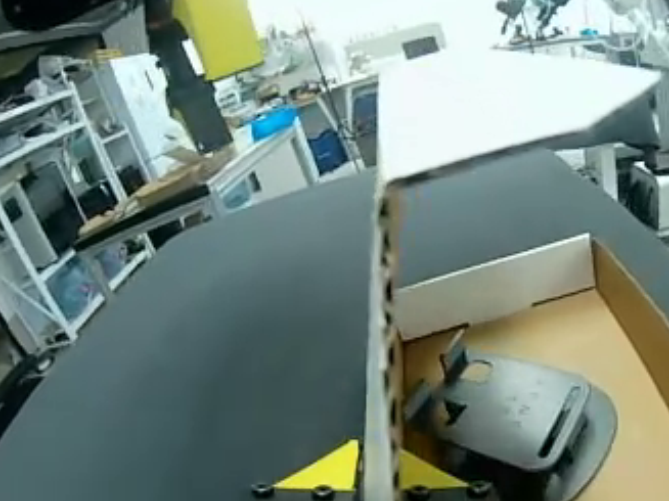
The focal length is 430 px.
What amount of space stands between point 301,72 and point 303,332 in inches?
179.44

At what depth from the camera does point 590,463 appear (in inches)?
5.84

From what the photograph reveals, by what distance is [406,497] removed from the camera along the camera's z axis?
0.238 ft

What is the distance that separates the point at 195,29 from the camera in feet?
0.453

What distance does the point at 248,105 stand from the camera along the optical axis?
4.590m

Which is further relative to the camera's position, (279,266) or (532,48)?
(532,48)

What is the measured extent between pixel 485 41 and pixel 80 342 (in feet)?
14.917

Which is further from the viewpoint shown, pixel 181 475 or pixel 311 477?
pixel 181 475

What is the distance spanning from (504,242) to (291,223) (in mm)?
330

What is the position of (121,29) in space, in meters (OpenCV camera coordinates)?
(-2.328, -2.442, 3.828)

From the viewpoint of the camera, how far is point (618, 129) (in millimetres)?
971

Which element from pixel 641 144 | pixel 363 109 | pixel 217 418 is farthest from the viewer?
pixel 363 109

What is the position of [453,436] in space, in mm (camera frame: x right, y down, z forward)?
(48, 76, 159)

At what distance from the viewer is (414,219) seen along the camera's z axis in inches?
18.67

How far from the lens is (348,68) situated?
170.99 inches

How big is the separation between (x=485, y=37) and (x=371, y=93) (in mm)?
1373

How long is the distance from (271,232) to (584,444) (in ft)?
1.700

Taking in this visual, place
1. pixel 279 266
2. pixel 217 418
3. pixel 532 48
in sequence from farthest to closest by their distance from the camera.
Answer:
pixel 532 48 → pixel 279 266 → pixel 217 418

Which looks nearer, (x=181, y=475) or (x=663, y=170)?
(x=181, y=475)

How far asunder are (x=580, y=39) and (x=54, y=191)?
4.360 metres

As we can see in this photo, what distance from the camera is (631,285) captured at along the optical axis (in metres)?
0.195

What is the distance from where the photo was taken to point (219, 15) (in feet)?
0.454

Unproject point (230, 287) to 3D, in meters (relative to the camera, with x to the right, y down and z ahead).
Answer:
(-0.122, 0.042, 0.493)
